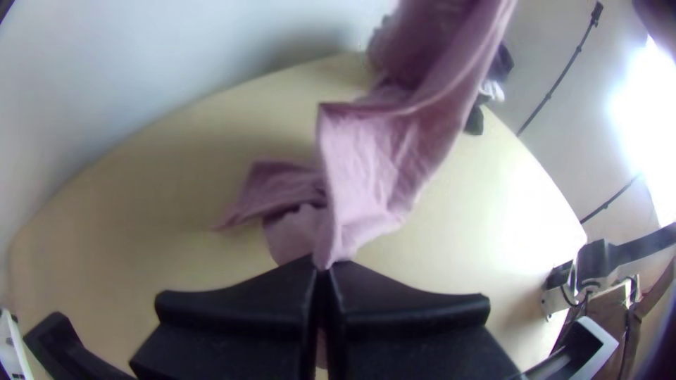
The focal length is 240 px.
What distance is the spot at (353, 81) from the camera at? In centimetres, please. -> Approximately 43.8 centimetres
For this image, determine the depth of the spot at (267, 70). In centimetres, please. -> Approximately 56.3 centimetres
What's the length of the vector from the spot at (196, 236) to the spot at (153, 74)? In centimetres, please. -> Approximately 37.1 centimetres
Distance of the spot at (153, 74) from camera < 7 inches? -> No
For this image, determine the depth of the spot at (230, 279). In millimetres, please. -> Approximately 242 millimetres
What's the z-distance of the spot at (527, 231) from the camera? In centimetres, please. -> Approximately 30.5 centimetres
